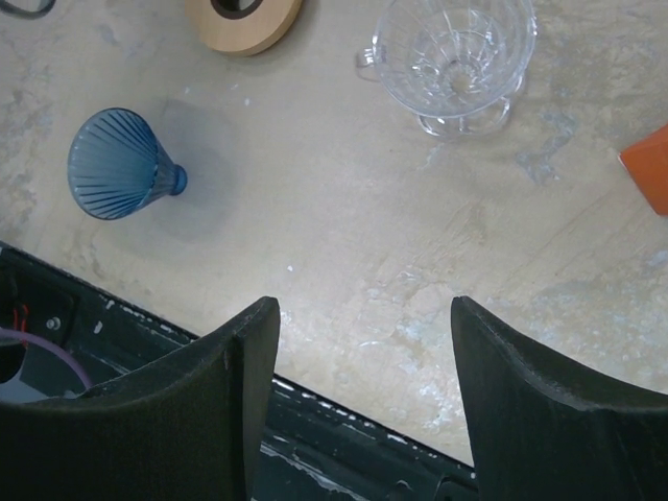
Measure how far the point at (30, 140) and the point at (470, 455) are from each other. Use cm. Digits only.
57.4

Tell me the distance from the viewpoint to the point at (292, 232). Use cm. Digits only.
42.1

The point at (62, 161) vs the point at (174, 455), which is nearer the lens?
point at (174, 455)

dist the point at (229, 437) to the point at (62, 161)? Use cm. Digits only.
52.9

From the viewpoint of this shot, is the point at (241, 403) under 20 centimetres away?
Yes.

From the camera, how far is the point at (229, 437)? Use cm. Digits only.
9.7

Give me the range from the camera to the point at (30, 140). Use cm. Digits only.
54.3

